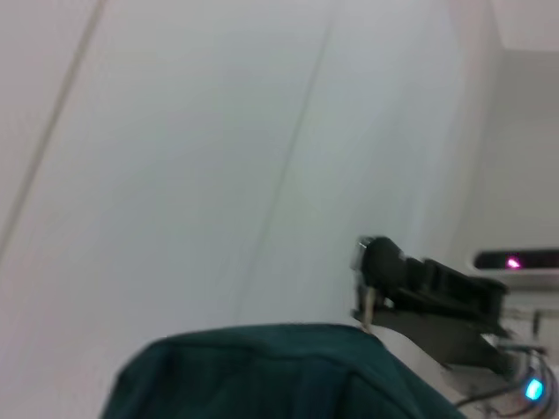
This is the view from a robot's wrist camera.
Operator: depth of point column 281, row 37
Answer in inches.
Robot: approximately 26.1 inches
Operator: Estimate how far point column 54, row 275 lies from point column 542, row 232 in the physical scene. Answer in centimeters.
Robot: approximately 132.1 centimeters
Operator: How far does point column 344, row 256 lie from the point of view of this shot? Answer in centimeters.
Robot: approximately 94.1 centimeters
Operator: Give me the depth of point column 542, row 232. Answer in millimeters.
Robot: approximately 1446 millimeters
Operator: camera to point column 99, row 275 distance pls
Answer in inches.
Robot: approximately 20.3 inches
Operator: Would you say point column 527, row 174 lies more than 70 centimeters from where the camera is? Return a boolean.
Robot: true
